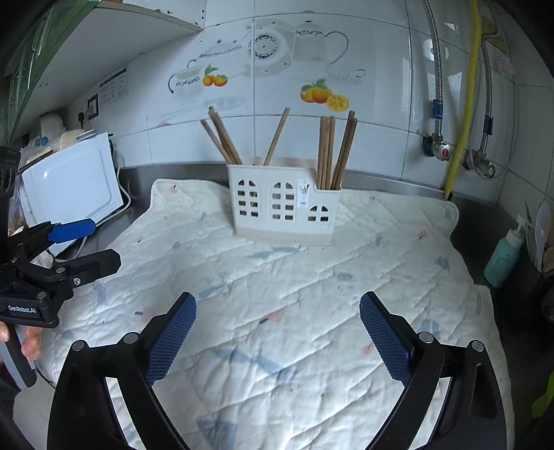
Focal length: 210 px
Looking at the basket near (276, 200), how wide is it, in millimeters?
183 mm
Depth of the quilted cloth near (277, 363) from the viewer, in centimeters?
20.0 cm
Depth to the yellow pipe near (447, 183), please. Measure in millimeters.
351 mm
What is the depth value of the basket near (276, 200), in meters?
0.349 m
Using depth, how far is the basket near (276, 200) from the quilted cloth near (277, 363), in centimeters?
24.4 cm
